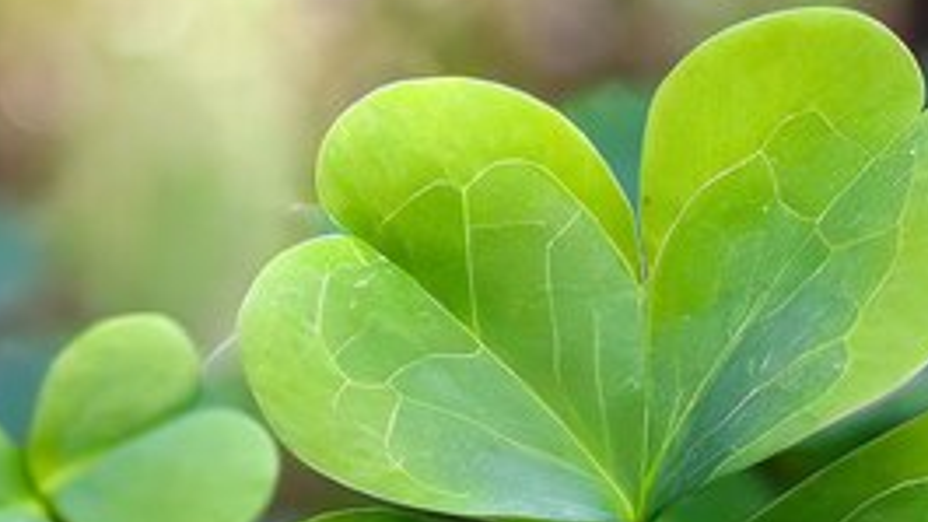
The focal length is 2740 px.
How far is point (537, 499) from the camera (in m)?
0.141
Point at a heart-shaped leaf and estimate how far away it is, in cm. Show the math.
Position in the image: (807, 236)
Edge pixels: (649, 513), (891, 33)
Size in the image = √((891 - 649)² + (513 - 33)²) = 538 px
Real size ≈ 2.8 cm
Depth = focal length × real size / size in the image = 2740 × 2.8 / 538 = 14.3 cm
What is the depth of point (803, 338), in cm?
14.1
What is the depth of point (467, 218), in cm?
14.1
